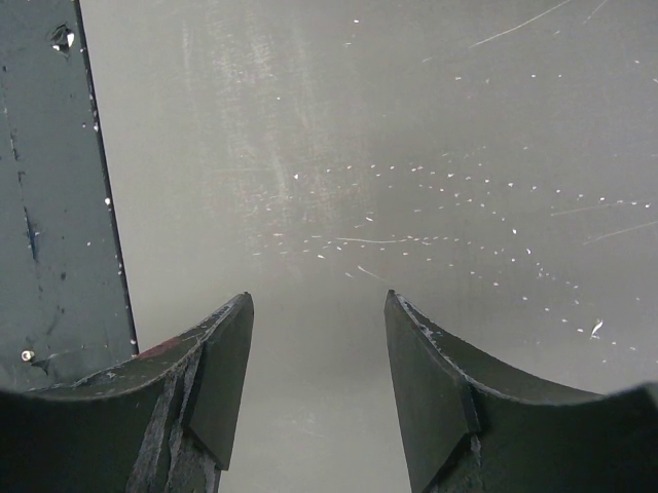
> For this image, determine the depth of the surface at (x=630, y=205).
25.6 centimetres, roughly.
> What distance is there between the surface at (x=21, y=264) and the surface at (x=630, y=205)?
About 41.9 centimetres, straight-line.
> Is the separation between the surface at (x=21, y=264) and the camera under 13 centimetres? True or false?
False
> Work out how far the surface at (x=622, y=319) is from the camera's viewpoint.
About 25.7 centimetres from the camera.
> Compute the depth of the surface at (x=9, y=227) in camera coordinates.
Approximately 28.7 centimetres.
